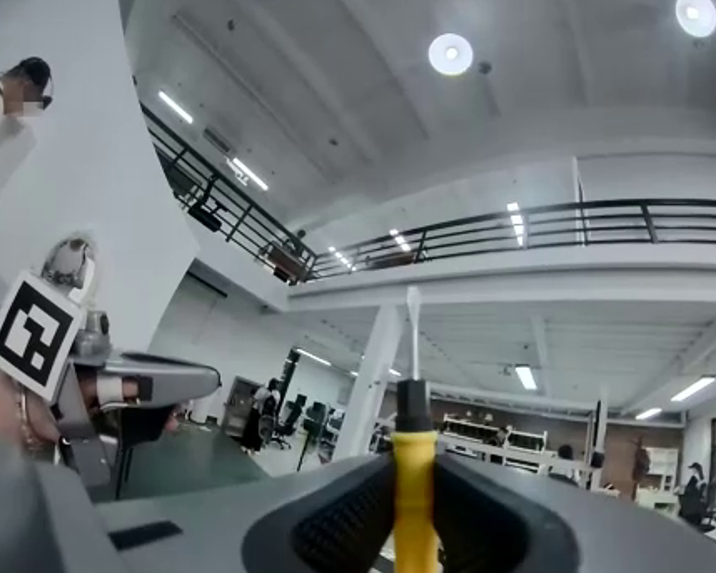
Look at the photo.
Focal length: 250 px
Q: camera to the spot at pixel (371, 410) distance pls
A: Approximately 2.278 m
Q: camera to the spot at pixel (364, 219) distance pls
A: Approximately 7.736 m
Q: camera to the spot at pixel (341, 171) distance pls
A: Approximately 6.498 m
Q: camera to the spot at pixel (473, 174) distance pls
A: Approximately 3.706 m
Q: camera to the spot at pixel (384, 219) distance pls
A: Approximately 7.400 m
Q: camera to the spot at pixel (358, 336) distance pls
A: Approximately 5.183 m
